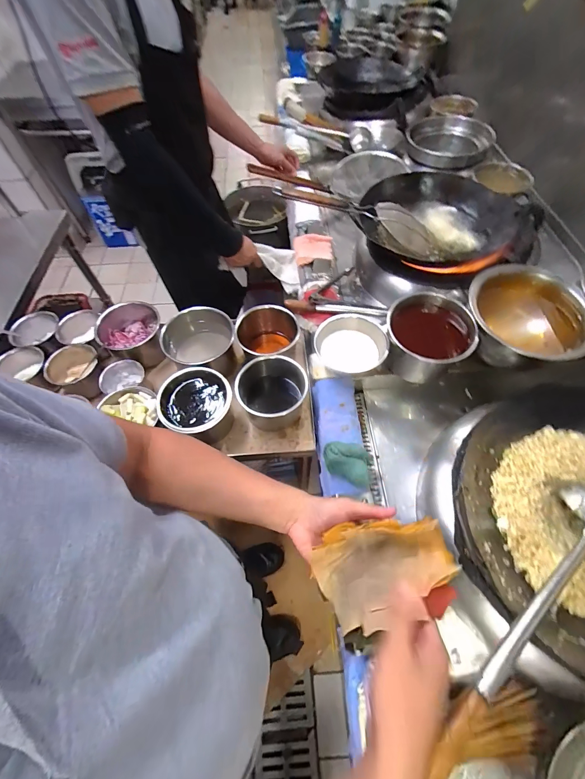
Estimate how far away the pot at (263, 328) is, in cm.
83.3
